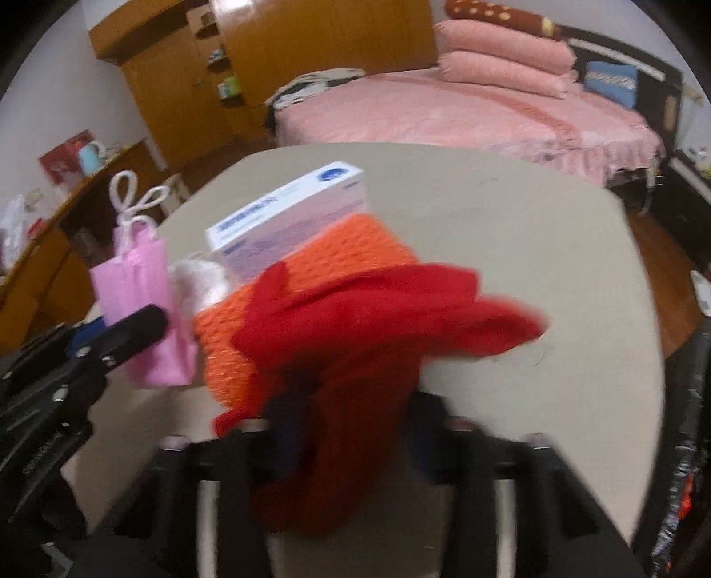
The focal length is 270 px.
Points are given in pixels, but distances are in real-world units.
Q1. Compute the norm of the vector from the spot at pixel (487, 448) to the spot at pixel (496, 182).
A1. 24.2 centimetres.

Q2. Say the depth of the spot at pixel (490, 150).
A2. 45.9 centimetres.

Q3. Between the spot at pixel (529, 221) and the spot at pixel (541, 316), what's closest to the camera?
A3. The spot at pixel (541, 316).

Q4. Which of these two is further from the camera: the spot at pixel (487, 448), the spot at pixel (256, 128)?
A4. The spot at pixel (256, 128).

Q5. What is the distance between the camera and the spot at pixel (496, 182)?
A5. 21.8 centimetres.

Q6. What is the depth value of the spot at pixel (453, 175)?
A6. 23.7 centimetres.

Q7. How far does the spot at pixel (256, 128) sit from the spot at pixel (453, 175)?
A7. 298.9 centimetres.

